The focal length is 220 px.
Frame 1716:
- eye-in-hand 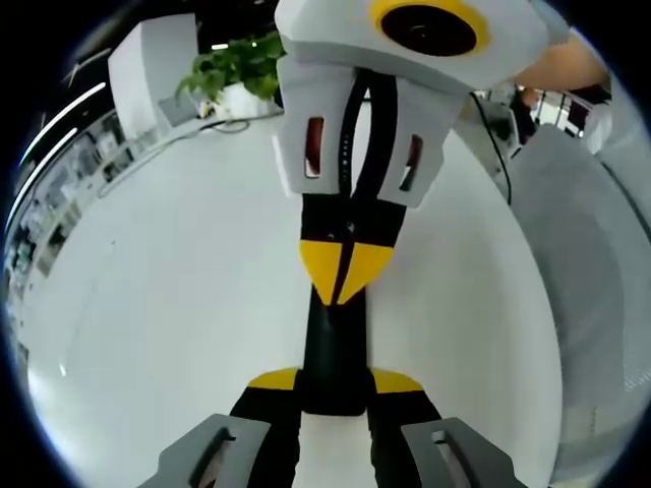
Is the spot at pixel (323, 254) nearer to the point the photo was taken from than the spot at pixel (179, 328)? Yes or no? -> yes
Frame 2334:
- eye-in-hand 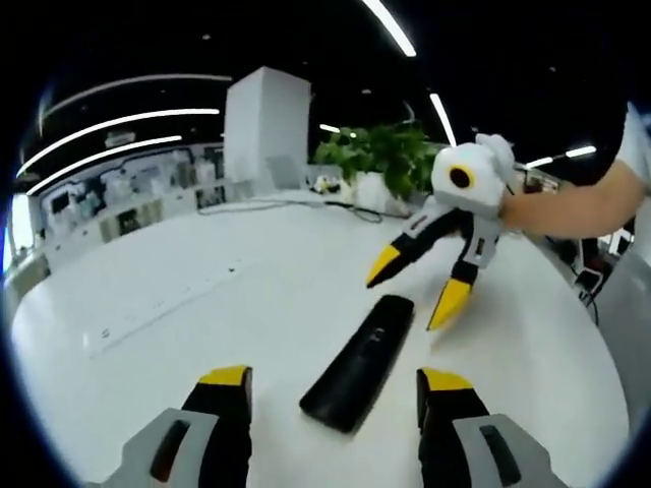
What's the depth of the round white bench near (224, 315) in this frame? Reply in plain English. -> Close to 0.202 metres.
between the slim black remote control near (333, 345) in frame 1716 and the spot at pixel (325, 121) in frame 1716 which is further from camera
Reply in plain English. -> The slim black remote control near (333, 345) in frame 1716, I'd say.
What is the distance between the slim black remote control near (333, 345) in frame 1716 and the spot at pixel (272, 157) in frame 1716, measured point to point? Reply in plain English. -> Close to 0.306 metres.
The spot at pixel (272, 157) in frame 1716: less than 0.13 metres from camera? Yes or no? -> no
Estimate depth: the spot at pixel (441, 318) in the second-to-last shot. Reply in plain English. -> 0.145 metres or so.
